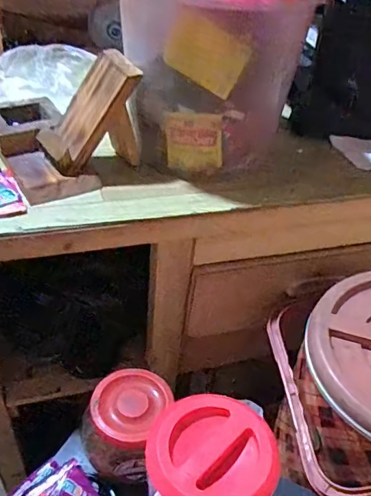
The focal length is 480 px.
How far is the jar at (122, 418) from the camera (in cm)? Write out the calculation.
Opposite edges: (144, 369), (105, 478)
Actual size ~ 15.1 cm
Apparent size = sqrt((144 - 105)**2 + (478 - 369)**2) = 116 px
Depth = focal length * actual size / apparent size = 480 * 15.1 / 116 = 62.5 cm
